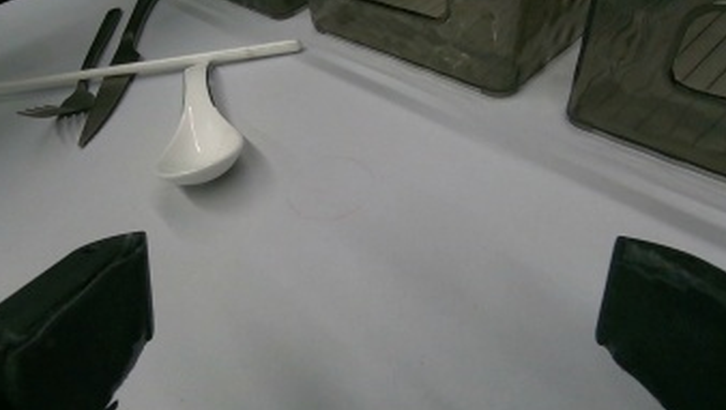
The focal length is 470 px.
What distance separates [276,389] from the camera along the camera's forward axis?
14.7 cm

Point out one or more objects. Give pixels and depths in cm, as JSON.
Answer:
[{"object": "white spoon", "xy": [196, 149], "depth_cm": 22.5}, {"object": "fork", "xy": [80, 89], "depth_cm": 29.6}, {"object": "knife", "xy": [121, 61], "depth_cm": 31.7}]

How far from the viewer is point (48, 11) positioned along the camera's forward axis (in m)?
0.41

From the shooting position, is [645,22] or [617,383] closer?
[617,383]

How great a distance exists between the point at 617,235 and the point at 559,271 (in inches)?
1.07

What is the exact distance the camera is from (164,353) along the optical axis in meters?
0.16

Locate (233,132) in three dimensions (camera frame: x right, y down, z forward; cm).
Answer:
(-6.3, -3.5, 22.3)

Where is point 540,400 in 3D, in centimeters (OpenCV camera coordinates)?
(5.1, 5.6, 13.7)

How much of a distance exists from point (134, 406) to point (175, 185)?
10.8 cm

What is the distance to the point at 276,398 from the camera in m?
0.14

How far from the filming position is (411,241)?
7.15 inches

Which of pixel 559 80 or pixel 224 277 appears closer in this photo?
pixel 224 277

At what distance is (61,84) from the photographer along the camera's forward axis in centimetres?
31.0

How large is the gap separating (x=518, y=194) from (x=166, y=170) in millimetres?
154

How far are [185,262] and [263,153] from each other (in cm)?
6.9

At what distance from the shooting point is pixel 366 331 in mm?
158

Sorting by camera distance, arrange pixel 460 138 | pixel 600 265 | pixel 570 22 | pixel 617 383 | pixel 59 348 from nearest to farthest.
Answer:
pixel 59 348
pixel 617 383
pixel 600 265
pixel 460 138
pixel 570 22

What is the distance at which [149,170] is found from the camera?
9.16 inches
